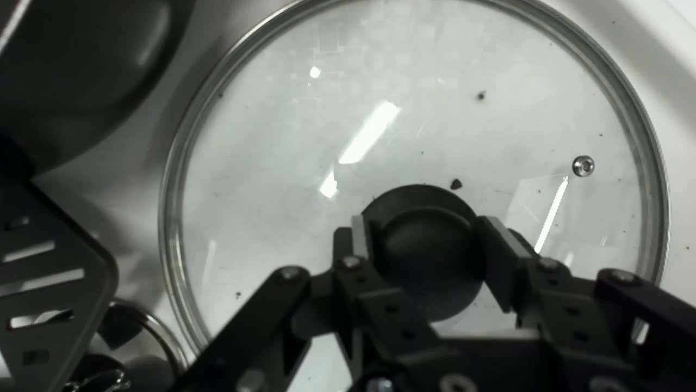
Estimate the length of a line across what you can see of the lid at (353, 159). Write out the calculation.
Real size ~ 24.5 cm
Edges: (164, 188), (645, 115)
Size in pixels = sqrt((645 - 164)**2 + (188 - 115)**2) = 487 px
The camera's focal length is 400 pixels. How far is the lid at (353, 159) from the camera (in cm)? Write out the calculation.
Distance = focal length * real size / size in pixels = 400 * 24.5 / 487 = 20.1 cm
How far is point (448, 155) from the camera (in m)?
0.207
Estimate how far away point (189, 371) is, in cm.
8.3
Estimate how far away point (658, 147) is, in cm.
19.2
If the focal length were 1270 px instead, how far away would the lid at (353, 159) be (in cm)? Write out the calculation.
Distance = focal length * real size / size in pixels = 1270 * 24.5 / 487 = 63.9 cm
